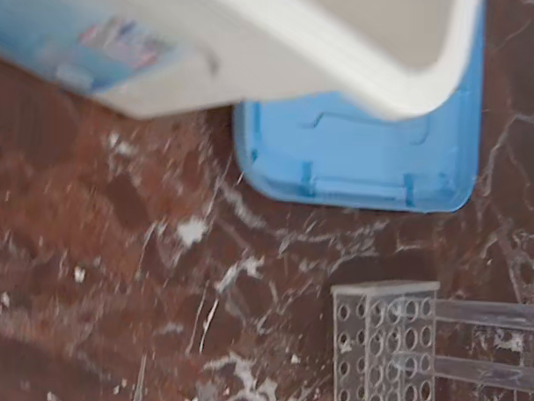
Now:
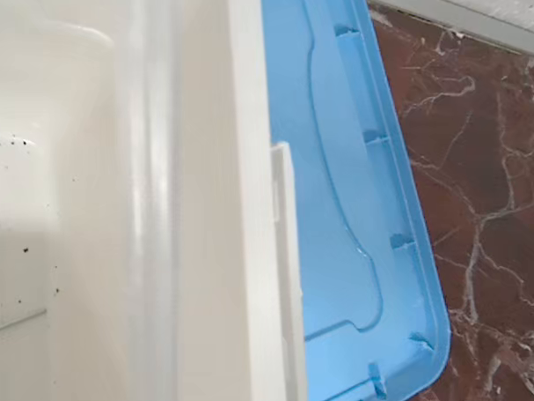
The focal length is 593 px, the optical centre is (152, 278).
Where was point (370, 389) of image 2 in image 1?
[402, 194]
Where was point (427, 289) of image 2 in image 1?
[464, 141]
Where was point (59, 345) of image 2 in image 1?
out of view
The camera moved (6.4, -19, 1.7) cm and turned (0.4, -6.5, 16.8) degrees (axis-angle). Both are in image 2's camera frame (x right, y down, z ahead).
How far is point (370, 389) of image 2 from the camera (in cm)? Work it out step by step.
Same point in image 1: (402, 194)
Lens distortion: small, but non-square pixels can throw off triangulation
Depth ≈ 41.4 cm
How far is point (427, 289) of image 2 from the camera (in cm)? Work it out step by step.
Same point in image 1: (464, 141)
Lens distortion: small, but non-square pixels can throw off triangulation
Depth ≈ 44.0 cm
